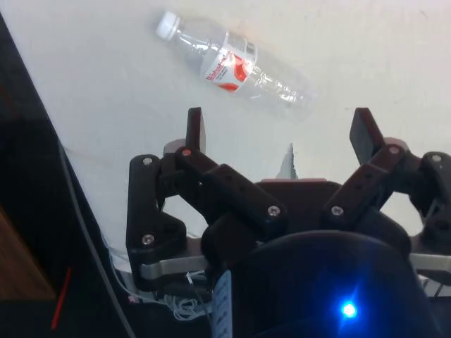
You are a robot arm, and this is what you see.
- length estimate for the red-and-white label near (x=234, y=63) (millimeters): 65
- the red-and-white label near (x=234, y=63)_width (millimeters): 45
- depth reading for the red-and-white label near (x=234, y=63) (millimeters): 525
